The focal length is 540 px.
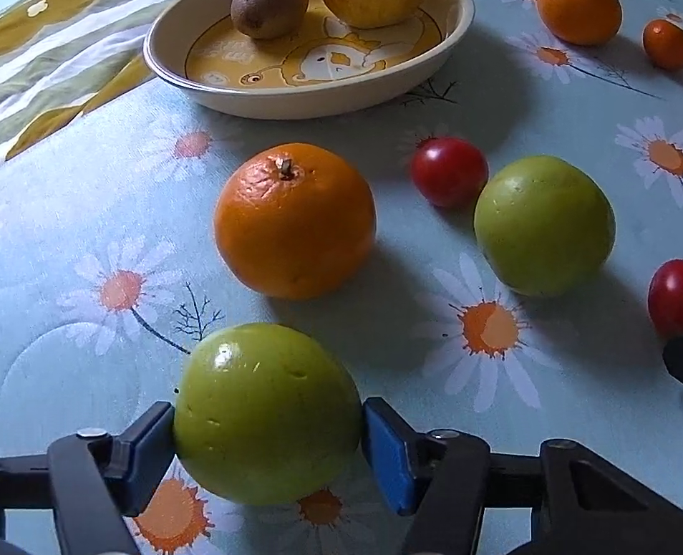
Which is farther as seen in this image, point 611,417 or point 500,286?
point 500,286

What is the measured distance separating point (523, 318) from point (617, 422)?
55 mm

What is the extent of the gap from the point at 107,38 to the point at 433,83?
693 mm

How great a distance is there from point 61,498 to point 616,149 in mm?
282

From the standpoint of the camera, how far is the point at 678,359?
6.36 inches

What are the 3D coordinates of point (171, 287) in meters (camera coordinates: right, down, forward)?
(-0.073, 0.004, 0.222)

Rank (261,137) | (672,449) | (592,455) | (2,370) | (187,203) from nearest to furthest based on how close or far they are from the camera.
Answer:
(592,455) < (672,449) < (2,370) < (187,203) < (261,137)

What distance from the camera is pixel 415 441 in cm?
10.8

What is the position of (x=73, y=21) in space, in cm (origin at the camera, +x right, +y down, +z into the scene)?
(-48.6, -49.0, 82.6)

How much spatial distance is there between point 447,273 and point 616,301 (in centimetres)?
7.3

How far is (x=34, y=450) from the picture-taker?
178mm

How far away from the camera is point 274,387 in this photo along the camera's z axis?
0.420ft

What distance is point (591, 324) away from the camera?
0.638 ft

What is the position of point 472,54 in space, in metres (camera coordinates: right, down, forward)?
(0.086, -0.140, 0.310)

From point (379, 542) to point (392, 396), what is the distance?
5.2cm

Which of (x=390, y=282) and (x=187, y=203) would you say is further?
(x=187, y=203)

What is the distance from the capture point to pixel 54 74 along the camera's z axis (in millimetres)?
727

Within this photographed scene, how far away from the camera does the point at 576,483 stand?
92 mm

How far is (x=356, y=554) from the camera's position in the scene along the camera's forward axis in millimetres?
153

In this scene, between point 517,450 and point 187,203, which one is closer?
point 517,450

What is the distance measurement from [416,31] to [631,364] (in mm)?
238

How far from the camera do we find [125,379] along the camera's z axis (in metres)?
0.197

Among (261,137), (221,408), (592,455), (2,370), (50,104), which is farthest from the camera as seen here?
(50,104)
